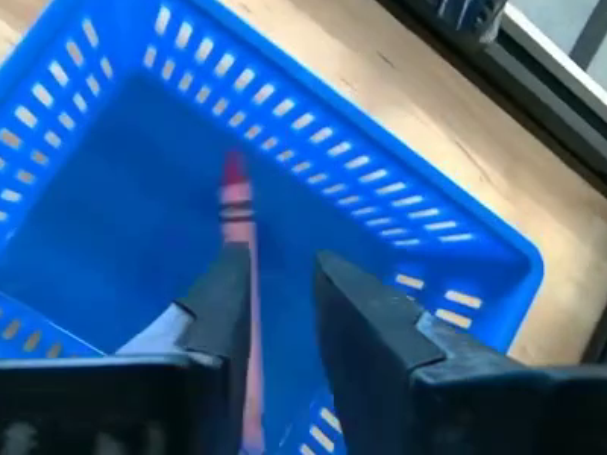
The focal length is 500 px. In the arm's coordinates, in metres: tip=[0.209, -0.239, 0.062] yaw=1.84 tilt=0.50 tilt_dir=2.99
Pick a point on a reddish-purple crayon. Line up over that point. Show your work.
Reddish-purple crayon: at (234, 205)
Where the gripper would land: (230, 252)
Offset right in the picture: about -0.001 m
Offset up in the picture: about 0.016 m
Picture right, in the arm's axes = (cos(yaw), sin(yaw)) = (cos(1.84), sin(1.84)) = (-0.266, 0.964)
Picture up, in the arm's axes = (-sin(yaw), cos(yaw)) = (-0.964, -0.266)
Move = offset right * picture right + offset up * picture up = -0.001 * (-0.266, 0.964) + 0.016 * (-0.964, -0.266) = (-0.015, -0.005) m
Goal = tip + move = (0.209, -0.239) + (-0.015, -0.005) = (0.194, -0.244) m
Distance to move = sqrt((-0.015)^2 + (-0.005)^2) = 0.016 m
Lined up before the move (within 0.02 m)? 0.016 < 0.02, so yes
